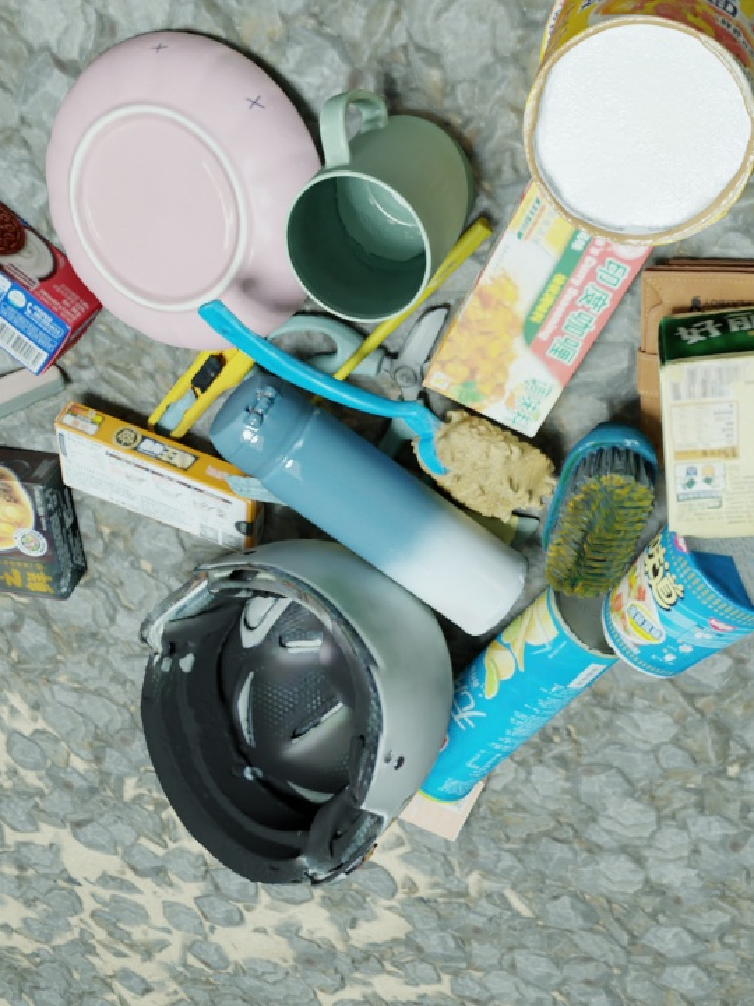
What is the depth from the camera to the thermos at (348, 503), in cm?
81.7
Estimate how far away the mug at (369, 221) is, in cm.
69.9
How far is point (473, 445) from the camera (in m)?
0.748
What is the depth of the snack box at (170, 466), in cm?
91.6
